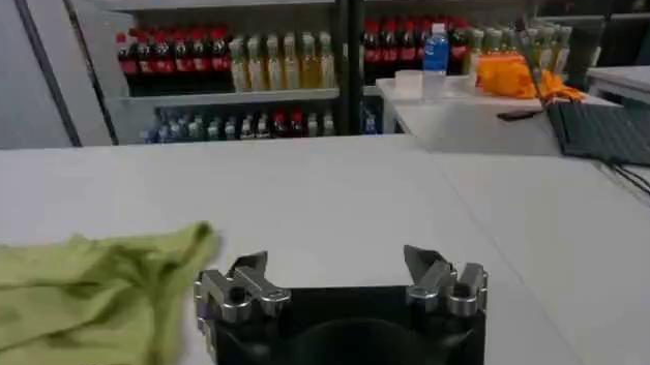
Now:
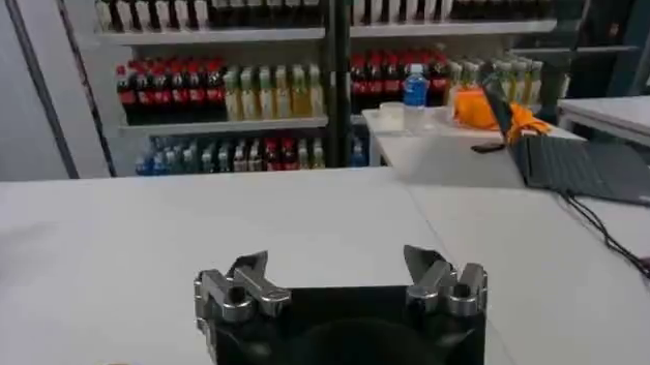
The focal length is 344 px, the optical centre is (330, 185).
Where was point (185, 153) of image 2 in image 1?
[191, 126]
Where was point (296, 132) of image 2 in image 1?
[306, 105]
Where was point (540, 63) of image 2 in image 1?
[569, 29]
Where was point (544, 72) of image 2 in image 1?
[572, 40]
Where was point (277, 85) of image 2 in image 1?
[286, 53]
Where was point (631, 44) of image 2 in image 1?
out of view
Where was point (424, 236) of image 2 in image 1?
[450, 206]
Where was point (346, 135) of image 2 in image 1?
[357, 109]
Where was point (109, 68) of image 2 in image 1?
[109, 36]
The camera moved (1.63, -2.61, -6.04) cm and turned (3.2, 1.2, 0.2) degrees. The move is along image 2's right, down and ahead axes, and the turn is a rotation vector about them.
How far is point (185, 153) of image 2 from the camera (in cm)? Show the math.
Same point in image 1: (191, 126)
Lens distortion: small
Corrected for the turn = (191, 126) rotated by (-3.2, -1.2, -0.2) degrees = (184, 146)
Shift in y = 146 - 153 = -7 px, too small to triangulate
Estimated depth ≈ 152.8 cm
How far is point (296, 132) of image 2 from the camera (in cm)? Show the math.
Same point in image 1: (306, 105)
Lens distortion: small
Corrected for the turn = (306, 105) rotated by (-3.2, -1.2, -0.2) degrees = (299, 125)
Shift in y = 125 - 132 = -7 px, too small to triangulate
Estimated depth ≈ 167.7 cm
